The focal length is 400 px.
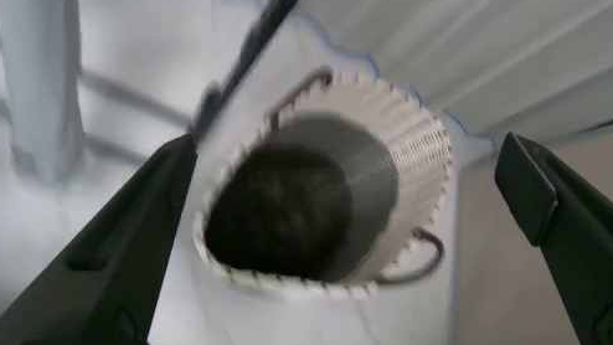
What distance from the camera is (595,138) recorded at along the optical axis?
3.617ft

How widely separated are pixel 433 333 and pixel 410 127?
70.1 cm

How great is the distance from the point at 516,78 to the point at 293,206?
2.665 ft

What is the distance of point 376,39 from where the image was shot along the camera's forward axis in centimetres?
129.0

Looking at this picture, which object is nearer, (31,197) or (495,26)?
(31,197)

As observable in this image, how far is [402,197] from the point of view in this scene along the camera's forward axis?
873 mm

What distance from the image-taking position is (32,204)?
0.829 meters

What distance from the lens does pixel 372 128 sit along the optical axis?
0.878 metres

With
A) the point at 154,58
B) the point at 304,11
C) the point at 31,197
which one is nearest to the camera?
the point at 31,197

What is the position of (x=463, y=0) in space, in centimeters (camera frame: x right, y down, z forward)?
(42.6, -46.6, 105.0)

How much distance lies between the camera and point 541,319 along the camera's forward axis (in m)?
1.028

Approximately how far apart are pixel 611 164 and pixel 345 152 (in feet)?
2.361

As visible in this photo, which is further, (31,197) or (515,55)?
(515,55)

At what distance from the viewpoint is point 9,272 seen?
781 millimetres

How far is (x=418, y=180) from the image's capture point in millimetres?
851

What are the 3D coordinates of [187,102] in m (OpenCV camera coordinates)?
(-0.305, -0.183, 1.041)

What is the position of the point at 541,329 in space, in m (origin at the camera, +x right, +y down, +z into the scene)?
(0.603, 0.402, 1.018)

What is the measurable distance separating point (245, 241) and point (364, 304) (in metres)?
0.389

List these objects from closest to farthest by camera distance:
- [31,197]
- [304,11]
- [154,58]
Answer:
1. [31,197]
2. [154,58]
3. [304,11]

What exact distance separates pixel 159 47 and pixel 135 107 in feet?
0.626

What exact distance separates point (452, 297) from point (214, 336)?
0.766 meters

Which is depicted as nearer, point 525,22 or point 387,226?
point 387,226

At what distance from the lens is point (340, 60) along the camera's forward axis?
1364 millimetres
